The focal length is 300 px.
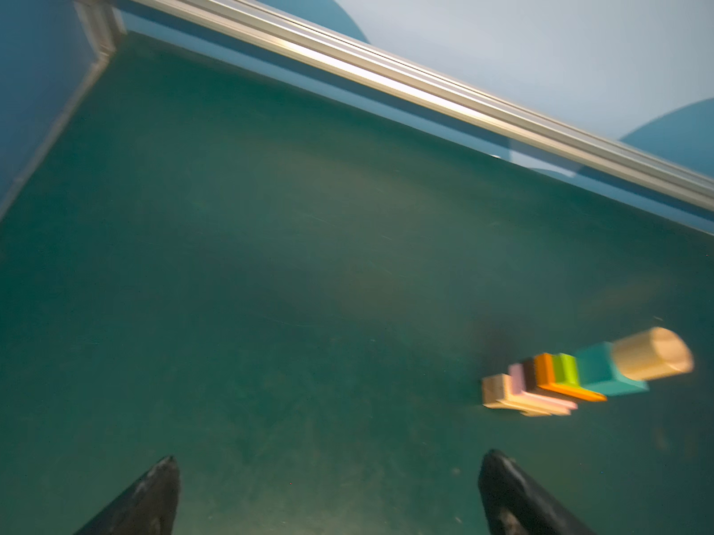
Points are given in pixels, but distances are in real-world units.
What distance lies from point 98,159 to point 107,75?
0.413 feet

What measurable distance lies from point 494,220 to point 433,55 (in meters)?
0.228

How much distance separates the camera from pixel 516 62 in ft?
1.441

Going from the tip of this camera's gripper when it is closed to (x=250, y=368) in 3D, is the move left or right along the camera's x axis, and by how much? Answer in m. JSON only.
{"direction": "left", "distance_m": 0.096}

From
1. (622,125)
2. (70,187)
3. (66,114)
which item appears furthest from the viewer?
(622,125)

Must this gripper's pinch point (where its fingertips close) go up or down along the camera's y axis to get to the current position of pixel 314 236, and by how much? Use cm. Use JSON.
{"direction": "up", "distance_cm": 9.1}

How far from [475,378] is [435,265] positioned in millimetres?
138

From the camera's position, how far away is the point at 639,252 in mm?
562

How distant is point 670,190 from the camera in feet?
1.761

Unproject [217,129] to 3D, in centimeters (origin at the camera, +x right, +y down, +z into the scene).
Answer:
(-18.1, -16.4, 38.4)

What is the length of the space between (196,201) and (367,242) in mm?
208

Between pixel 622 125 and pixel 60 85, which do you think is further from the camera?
pixel 622 125

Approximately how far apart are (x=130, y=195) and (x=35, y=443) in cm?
22.9

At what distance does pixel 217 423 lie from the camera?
25.0 centimetres

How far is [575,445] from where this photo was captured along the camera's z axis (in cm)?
36.4

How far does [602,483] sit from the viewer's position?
0.354 metres

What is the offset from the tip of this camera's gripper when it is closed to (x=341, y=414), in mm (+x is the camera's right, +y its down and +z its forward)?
(-7, 79, 200)

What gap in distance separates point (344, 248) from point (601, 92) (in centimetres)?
41.0

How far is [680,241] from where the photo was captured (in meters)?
0.614

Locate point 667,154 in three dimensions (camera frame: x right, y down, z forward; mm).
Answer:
(478, -161, 535)

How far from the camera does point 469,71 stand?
0.449m

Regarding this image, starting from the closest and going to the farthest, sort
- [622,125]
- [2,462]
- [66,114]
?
[2,462]
[66,114]
[622,125]

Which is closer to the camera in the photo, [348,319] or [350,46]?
[348,319]

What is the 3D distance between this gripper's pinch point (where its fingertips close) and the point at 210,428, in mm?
213

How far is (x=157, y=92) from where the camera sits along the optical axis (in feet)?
1.242

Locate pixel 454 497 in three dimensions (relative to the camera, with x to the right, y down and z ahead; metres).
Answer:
(0.096, 0.214, 0.292)
